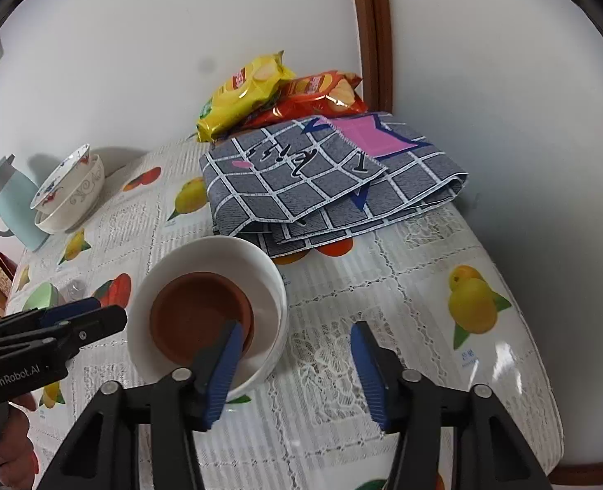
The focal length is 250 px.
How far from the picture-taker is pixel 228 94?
340 mm

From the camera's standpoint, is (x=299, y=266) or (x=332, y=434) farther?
(x=299, y=266)

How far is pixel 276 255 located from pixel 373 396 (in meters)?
0.163

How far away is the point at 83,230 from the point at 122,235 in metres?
0.123

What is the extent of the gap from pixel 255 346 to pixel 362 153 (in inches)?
8.67

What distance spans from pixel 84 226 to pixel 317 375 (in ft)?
1.462

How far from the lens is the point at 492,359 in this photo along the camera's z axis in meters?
0.141

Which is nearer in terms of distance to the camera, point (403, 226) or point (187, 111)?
point (403, 226)

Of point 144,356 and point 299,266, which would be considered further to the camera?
point 299,266

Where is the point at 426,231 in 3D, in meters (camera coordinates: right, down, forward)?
(0.124, -0.015, 0.230)

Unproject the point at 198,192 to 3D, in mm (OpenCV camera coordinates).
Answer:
(-136, -71, 314)

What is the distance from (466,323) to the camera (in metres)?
0.163

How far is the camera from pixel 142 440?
0.137 metres

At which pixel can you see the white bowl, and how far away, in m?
(209, 253), 0.187 m

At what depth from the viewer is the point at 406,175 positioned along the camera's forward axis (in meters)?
0.237

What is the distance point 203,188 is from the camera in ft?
1.036

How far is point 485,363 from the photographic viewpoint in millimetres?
141

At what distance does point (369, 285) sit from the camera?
0.206 m

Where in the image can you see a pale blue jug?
(11, 203)
